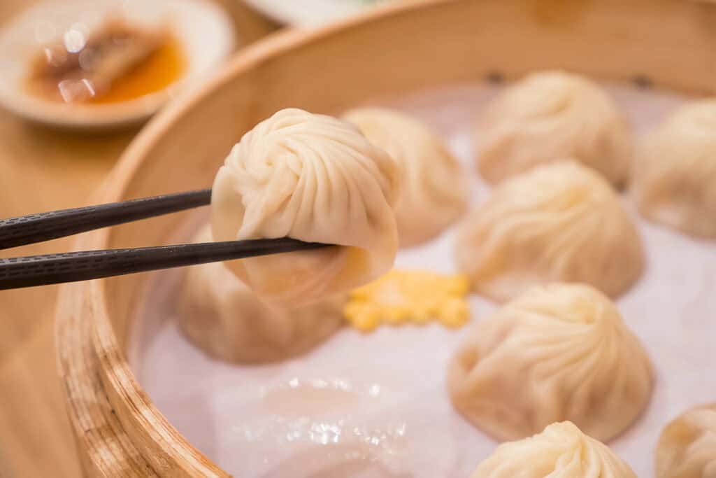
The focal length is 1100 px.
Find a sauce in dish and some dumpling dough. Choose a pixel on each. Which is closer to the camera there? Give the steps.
Sauce in dish: at (107, 65), depth ~ 43.9 cm
Dumpling dough: at (552, 365), depth ~ 27.3 cm
Compare the depths: 27.3 < 43.9
Closer: dumpling dough
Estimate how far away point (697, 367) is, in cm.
29.3
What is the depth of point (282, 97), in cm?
34.3
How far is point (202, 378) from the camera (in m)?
0.29
